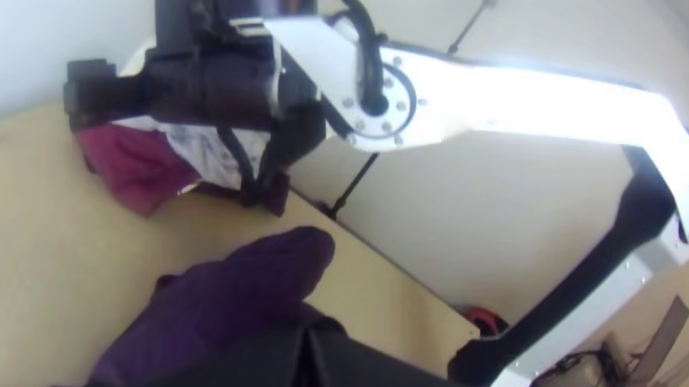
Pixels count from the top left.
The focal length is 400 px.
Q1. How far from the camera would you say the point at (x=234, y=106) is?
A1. approx. 22.0 cm

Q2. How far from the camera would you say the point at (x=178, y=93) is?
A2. approx. 22.9 cm

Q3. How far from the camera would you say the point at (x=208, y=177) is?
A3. approx. 47.2 cm

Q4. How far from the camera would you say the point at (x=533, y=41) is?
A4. approx. 131.1 cm

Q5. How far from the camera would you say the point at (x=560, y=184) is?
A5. approx. 137.5 cm

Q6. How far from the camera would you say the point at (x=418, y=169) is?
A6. approx. 151.7 cm

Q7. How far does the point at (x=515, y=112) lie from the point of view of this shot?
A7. approx. 19.2 cm

